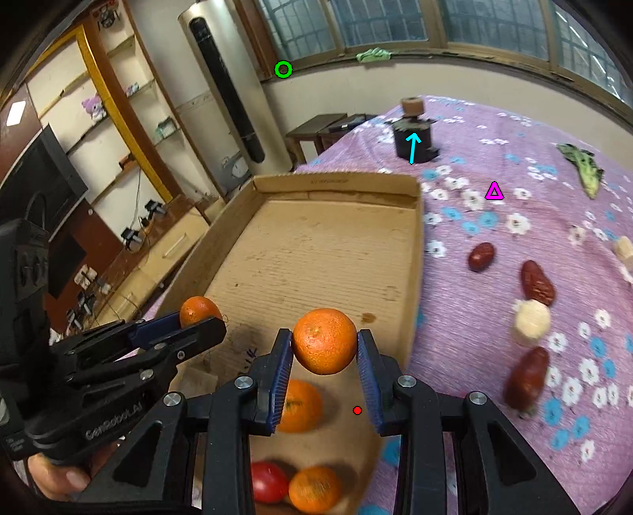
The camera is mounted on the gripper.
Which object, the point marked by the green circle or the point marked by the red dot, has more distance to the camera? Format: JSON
{"estimate": "point marked by the green circle"}
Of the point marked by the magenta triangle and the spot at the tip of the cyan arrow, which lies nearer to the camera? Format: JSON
{"estimate": "point marked by the magenta triangle"}
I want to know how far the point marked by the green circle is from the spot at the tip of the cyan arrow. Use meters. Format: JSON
{"estimate_m": 1.870}
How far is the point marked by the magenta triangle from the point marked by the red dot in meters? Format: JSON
{"estimate_m": 0.273}
